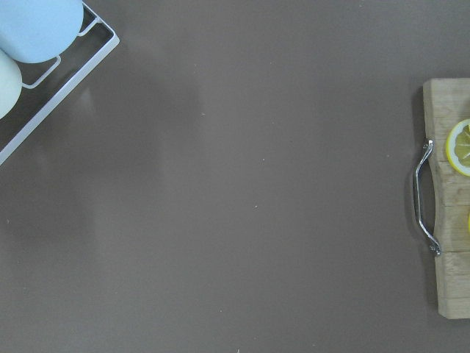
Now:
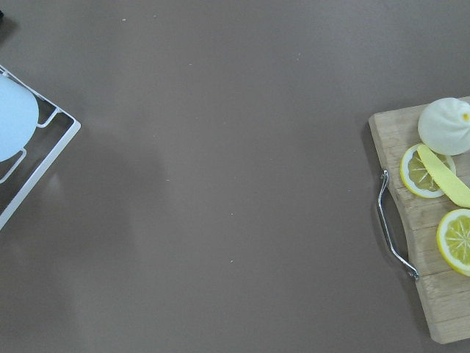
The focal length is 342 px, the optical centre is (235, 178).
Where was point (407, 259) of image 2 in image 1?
[432, 233]
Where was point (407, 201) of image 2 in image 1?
[447, 175]
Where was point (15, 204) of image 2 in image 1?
[44, 112]
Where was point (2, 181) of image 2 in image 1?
[33, 86]
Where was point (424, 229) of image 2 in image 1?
[457, 207]
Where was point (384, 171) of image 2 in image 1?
[429, 141]
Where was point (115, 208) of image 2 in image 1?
[146, 134]
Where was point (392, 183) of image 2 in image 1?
[435, 155]
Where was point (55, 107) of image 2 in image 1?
[95, 16]
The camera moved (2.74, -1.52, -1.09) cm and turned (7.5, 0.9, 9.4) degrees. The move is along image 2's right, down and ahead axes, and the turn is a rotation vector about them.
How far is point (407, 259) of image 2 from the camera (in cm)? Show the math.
In image 1: (432, 233)
Lens distortion: small
Without the rotation = (432, 233) rotated by (-7.5, -0.9, -9.4) degrees = (440, 246)
Disparity in x = 440 - 407 = 33 px
Pixels from centre = 440 - 235 = 205 px
Depth = (focal length * move right - pixels from centre * move ahead) / disparity = (342 * 2.74 - 205 * (-1.09)) / 33 = (937.08 - (-223.45)) / 33 = 1160.53 / 33 = 35.2 cm
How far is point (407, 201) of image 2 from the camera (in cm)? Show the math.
In image 1: (447, 175)
Lens distortion: small
Without the rotation = (447, 175) rotated by (-7.5, -0.9, -9.4) degrees = (440, 186)
Disparity in x = 440 - 407 = 33 px
Pixels from centre = 440 - 235 = 205 px
Depth = (focal length * move right - pixels from centre * move ahead) / disparity = (342 * 2.74 - 205 * (-1.09)) / 33 = (937.08 - (-223.45)) / 33 = 1160.53 / 33 = 35.2 cm
